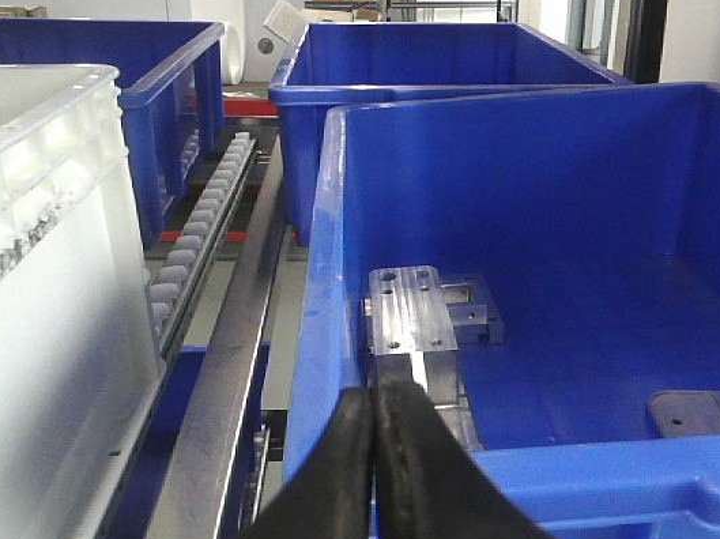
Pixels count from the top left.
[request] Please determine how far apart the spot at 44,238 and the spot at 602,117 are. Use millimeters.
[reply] 464 mm
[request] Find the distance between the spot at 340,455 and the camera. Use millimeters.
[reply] 90 mm
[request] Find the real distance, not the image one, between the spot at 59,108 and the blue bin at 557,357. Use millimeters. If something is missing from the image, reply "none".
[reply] 368 mm
